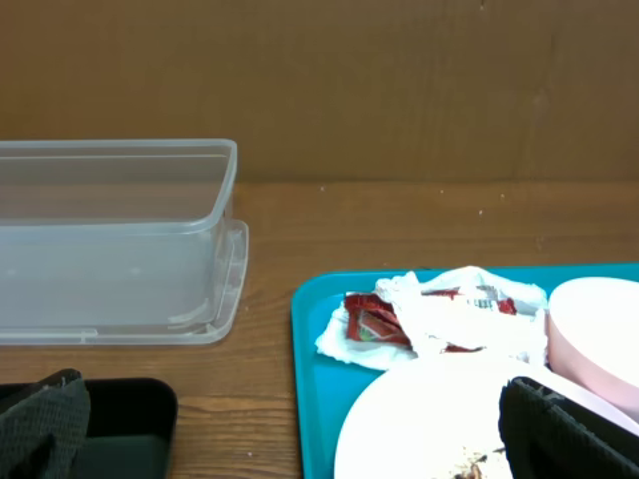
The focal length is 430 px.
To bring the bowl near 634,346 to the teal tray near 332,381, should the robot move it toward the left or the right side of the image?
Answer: Left.
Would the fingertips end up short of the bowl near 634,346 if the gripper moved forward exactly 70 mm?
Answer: Yes.
